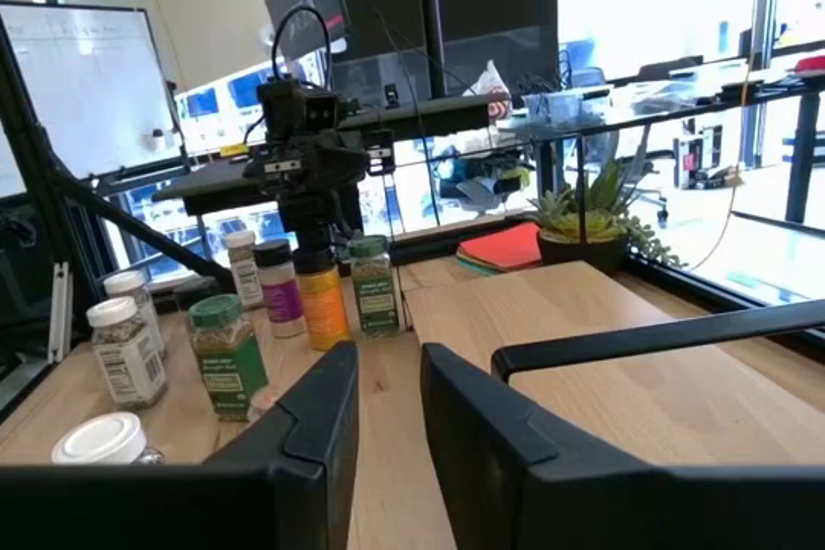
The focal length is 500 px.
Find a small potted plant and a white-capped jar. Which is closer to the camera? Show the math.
Small potted plant: at (619, 236), depth: about 56.1 cm
White-capped jar: at (127, 353), depth: about 47.9 cm
Comparison: 47.9 < 56.1
Closer to the camera: white-capped jar
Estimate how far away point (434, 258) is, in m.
0.77
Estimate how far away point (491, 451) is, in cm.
6.7
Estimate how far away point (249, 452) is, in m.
0.06
